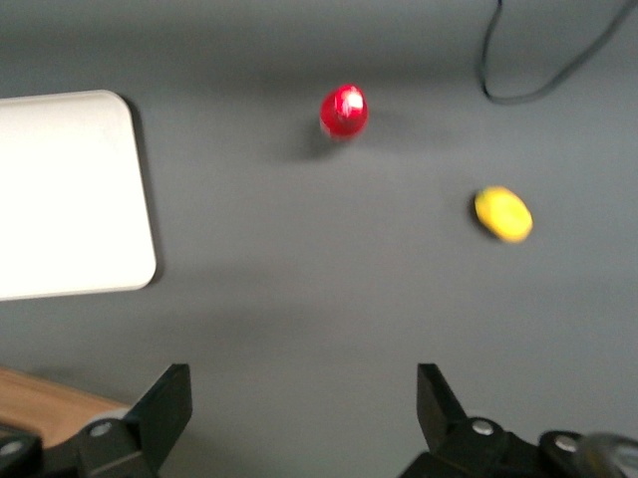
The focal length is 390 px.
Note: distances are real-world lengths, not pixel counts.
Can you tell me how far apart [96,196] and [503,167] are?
551mm

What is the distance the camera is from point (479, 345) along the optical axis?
0.561 metres

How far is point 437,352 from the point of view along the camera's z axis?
1.839ft

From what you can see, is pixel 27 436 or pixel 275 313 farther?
pixel 275 313

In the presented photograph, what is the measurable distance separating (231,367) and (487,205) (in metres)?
0.421

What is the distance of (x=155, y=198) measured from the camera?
0.514 metres

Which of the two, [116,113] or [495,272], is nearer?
[116,113]

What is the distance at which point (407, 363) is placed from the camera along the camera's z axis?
56.3 cm

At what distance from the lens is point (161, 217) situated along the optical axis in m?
0.518

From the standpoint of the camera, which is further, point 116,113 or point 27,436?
point 116,113

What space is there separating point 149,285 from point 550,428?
2.098 ft

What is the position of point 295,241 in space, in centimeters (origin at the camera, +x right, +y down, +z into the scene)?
(-3.8, 0.3, 52.9)

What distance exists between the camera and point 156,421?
112mm

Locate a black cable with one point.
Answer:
(566,74)

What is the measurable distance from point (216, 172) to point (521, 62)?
1.398ft

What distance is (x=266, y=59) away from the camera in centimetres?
48.9

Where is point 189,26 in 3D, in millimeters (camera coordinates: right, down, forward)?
(-168, -269, 479)

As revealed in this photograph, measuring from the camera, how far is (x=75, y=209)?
20.16 inches
